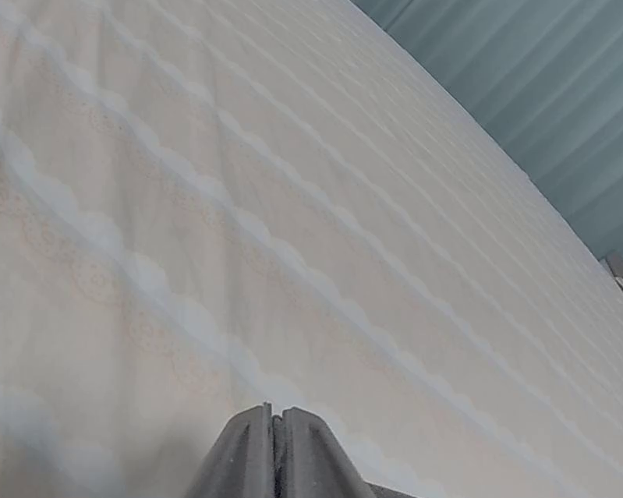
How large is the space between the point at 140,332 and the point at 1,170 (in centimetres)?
9.6

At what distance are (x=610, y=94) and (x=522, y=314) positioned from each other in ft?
4.056

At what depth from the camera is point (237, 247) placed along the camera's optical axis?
0.220m

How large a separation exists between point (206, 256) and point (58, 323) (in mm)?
82

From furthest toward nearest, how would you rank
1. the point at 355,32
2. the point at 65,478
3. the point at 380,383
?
1. the point at 355,32
2. the point at 380,383
3. the point at 65,478

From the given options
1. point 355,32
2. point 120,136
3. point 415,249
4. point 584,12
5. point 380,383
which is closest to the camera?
point 120,136

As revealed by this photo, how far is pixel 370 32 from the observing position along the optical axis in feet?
2.981

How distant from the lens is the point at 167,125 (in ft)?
0.777

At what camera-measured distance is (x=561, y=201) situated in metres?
1.444

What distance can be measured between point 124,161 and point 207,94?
0.113 m

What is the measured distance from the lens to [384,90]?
2.045 feet

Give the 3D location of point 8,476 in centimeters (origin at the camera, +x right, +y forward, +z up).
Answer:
(-9.3, 9.9, -7.5)

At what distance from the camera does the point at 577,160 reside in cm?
134.1

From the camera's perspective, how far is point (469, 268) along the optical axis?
0.418m

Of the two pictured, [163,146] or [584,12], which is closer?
[163,146]

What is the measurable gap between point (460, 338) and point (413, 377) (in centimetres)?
8.7

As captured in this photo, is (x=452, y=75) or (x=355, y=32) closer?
(x=355, y=32)

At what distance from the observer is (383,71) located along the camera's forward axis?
703 mm

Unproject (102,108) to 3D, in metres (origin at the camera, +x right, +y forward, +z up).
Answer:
(-0.121, 0.207, 0.080)

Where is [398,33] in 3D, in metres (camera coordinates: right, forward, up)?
(0.312, 1.278, 0.737)

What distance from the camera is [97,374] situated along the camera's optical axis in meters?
0.136

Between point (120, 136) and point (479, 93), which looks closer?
point (120, 136)

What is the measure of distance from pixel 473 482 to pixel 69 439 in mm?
239
